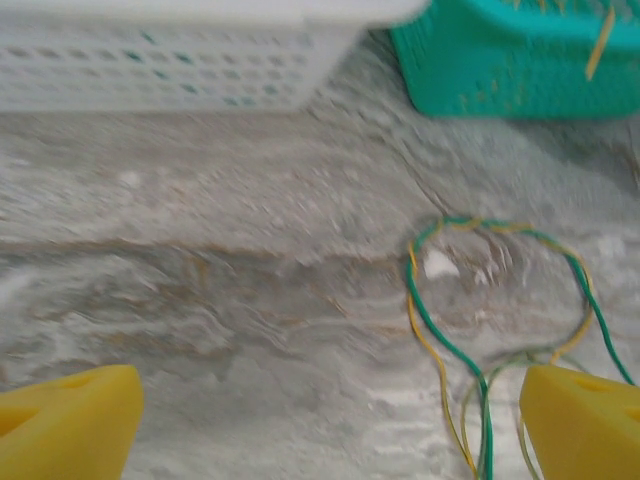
Looking at the gripper, you'd find the white basket at (134, 55) off to the left in this shot.
Horizontally in the image, the white basket at (134, 55) is, relative to the teal basket at (476, 57), to the left.
Gripper direction (vertical, image) to get closer to the teal basket at (476, 57): up.
